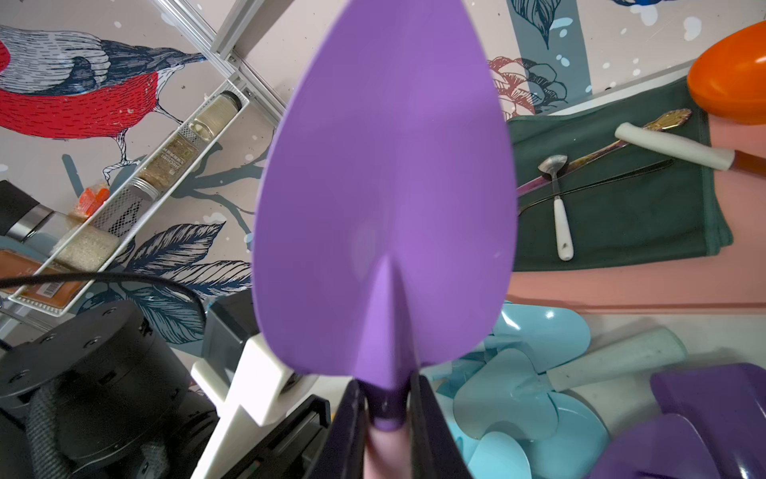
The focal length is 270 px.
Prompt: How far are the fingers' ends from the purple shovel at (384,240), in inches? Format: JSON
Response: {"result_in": 2.3}

